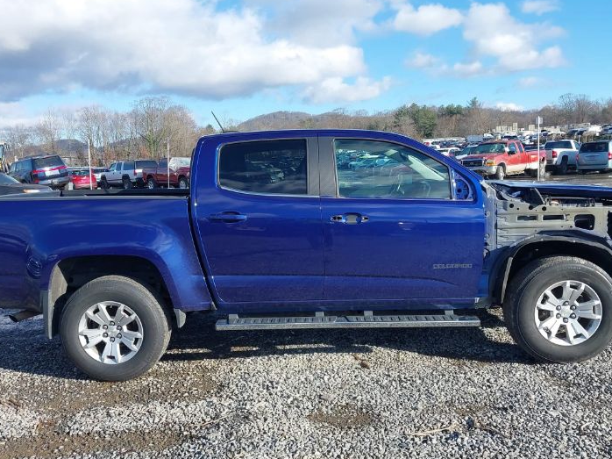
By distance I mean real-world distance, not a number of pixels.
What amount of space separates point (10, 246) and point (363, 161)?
2.84 metres

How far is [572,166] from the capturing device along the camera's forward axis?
30.3m

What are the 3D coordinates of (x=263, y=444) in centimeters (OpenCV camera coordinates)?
(-26, 131, 349)

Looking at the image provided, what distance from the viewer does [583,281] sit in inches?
177

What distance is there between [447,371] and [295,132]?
2.27 metres

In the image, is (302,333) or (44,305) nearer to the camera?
(44,305)

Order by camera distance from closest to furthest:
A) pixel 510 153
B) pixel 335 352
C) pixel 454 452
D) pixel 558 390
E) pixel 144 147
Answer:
pixel 454 452
pixel 558 390
pixel 335 352
pixel 510 153
pixel 144 147

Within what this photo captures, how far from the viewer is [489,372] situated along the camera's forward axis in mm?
4467

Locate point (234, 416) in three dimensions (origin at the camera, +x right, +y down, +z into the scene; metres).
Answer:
(-0.48, 1.26, 3.87)

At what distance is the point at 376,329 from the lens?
5.60 meters

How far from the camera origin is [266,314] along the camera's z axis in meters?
4.71

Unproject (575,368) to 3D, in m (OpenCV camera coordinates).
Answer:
(2.11, 1.09, 4.50)

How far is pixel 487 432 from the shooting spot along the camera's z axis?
3.57 meters

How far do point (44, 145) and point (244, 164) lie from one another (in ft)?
249

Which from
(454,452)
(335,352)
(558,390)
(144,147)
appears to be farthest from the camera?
(144,147)

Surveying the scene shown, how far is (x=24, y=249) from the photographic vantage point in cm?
443

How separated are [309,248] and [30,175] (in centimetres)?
2670

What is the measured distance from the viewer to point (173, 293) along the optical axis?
4.47 meters

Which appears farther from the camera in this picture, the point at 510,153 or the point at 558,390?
the point at 510,153

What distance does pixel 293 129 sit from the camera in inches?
191

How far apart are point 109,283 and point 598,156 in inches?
1134

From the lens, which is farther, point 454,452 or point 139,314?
point 139,314

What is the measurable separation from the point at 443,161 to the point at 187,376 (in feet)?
8.77
